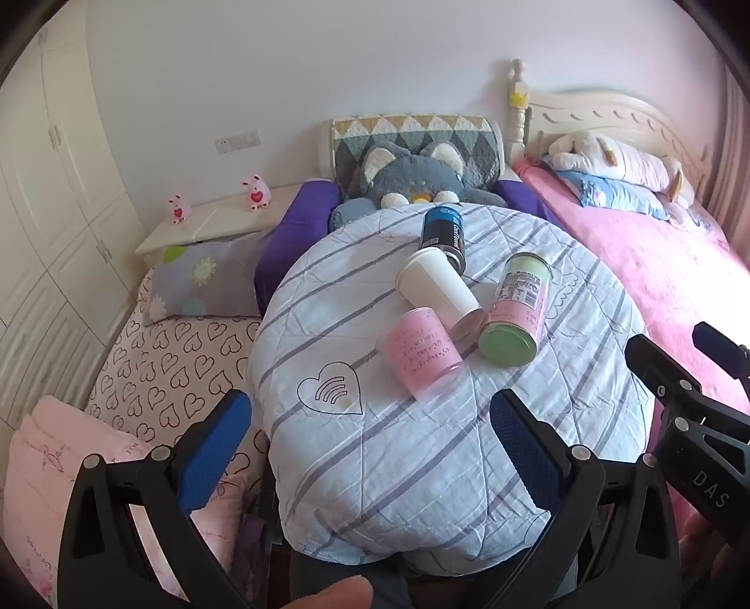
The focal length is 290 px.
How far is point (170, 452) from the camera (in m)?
0.064
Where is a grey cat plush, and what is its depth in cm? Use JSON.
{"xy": [397, 176], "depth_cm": 92.9}
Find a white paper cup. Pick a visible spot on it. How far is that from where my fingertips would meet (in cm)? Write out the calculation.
Where the fingertips would meet: at (368, 384), depth: about 13.1 cm
White paper cup: at (428, 280), depth: about 30.5 cm
Forward = object depth - fingertip depth = 30.5 - 13.1 = 17.4 cm
Right of the fingertips: about 6.4 cm
Down from the fingertips: about -6.5 cm
Straight-line distance = sqrt(forward^2 + right^2 + down^2) = sqrt(17.4^2 + 6.4^2 + (-6.5)^2) = 19.6 cm
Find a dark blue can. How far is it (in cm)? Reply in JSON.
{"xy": [441, 229], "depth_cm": 36.9}
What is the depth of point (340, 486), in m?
0.220
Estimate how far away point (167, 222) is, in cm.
132.7
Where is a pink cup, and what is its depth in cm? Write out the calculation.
Location: (417, 347)
Edge pixels: (393, 372), (449, 337)
Apparent span = sqrt((449 - 393)^2 + (372 - 337)^2) = 66 px
Actual span: about 6.0 cm
Depth = focal length * actual span / apparent span = 290 * 6.0 / 66 = 26.4 cm
